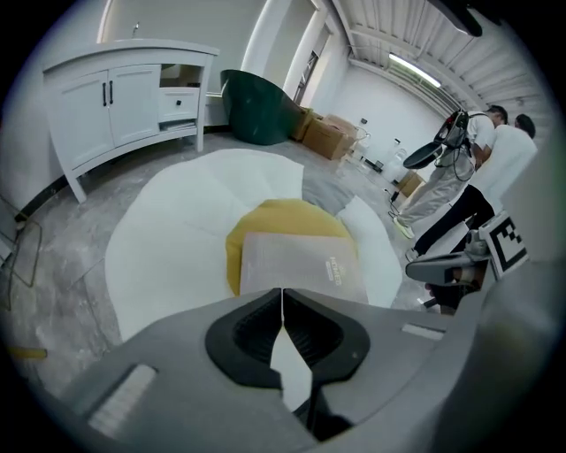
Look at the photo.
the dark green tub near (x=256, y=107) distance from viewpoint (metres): 0.949
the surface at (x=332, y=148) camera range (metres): 1.767
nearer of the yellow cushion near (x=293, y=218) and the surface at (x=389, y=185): yellow cushion near (x=293, y=218)
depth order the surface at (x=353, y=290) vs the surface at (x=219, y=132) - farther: surface at (x=219, y=132)
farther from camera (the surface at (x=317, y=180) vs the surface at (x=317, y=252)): surface at (x=317, y=180)
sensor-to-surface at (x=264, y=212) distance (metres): 0.379
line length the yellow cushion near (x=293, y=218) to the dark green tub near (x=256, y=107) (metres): 1.221
